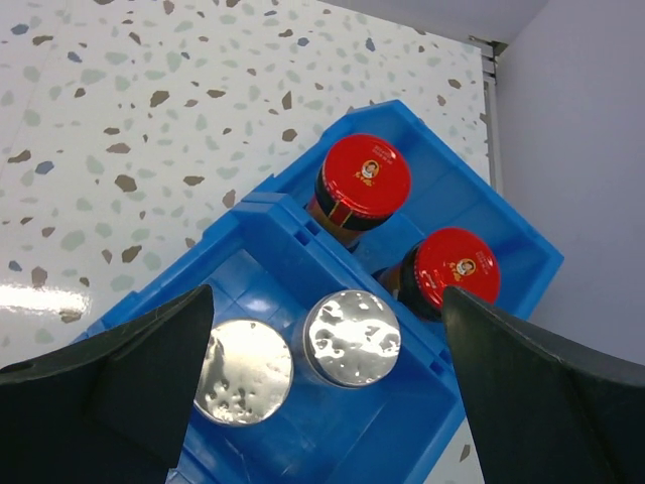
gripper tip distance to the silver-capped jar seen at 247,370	9.0 cm
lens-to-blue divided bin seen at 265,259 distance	36.1 cm
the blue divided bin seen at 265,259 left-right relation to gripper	Left
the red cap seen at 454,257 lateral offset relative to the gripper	Right 8.9 cm
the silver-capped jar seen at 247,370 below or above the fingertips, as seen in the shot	Below
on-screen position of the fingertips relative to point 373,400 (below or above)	Above
